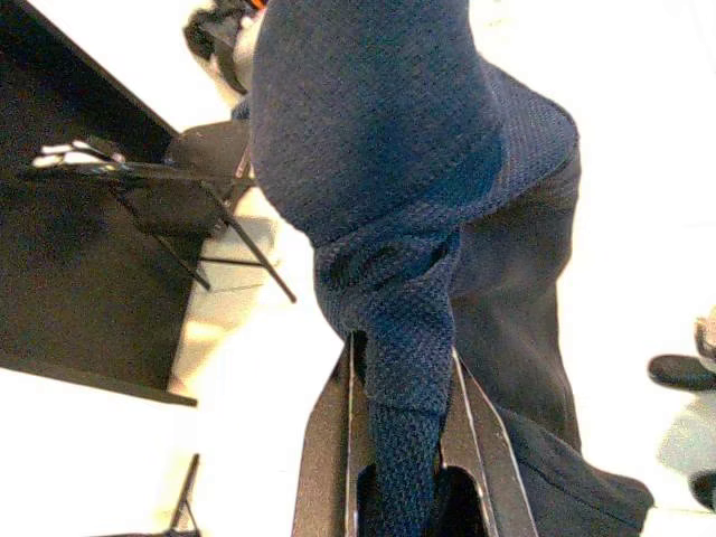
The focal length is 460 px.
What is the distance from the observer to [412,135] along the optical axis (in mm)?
79

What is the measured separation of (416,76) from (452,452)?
62mm

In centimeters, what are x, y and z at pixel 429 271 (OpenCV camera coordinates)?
(1.3, 0.1, 7.9)

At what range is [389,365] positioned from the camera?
2.89 inches

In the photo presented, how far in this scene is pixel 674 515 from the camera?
733 millimetres

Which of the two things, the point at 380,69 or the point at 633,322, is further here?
the point at 633,322

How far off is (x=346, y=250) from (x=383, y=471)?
0.038 m

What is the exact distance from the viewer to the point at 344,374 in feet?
0.264

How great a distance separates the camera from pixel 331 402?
0.077 m

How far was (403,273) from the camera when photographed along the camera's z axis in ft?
0.258

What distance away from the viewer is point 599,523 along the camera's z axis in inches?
4.36

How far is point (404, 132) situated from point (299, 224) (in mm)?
26

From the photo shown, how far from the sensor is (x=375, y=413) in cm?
7.2

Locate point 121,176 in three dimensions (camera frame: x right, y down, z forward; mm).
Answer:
(-469, -182, 888)

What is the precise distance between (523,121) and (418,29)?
0.041 m

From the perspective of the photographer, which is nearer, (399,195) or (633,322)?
(399,195)

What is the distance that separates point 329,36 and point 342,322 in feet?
0.170

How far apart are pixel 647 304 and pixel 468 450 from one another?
0.998 metres

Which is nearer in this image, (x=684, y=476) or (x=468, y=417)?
(x=468, y=417)

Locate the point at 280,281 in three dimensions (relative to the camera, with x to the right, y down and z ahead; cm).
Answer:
(-20.0, 3.5, 116.1)

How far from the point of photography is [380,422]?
7.0 centimetres
